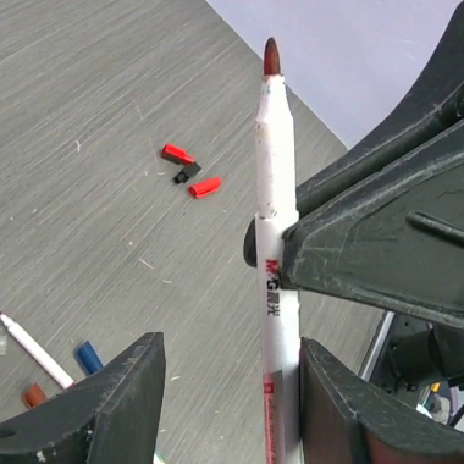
Query: From the white pen at column 276, row 177, is the red-tipped pen at column 276, row 72 down or up in the frame?
Result: up
Query: Is the gripper positioned right of where the red-tipped pen at column 276, row 72 is?
Result: no
Query: Does the white pen at column 276, row 177 show up to the left of the hand in the frame?
Result: no
